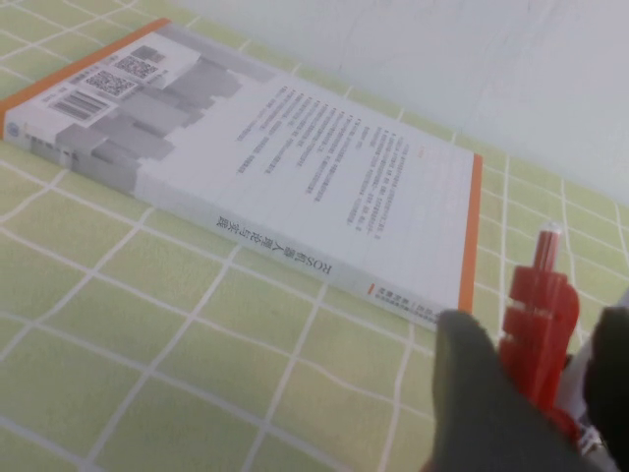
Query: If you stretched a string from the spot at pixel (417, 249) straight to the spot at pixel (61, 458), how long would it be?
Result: 20.1 centimeters
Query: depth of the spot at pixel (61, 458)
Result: 19.3 centimeters
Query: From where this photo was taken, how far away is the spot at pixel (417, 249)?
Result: 32.3 centimeters
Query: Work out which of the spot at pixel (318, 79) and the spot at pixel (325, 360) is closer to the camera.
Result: the spot at pixel (325, 360)
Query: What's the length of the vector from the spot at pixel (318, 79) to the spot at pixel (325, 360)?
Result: 30.0 centimeters
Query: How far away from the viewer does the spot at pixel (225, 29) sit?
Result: 51.2 centimeters
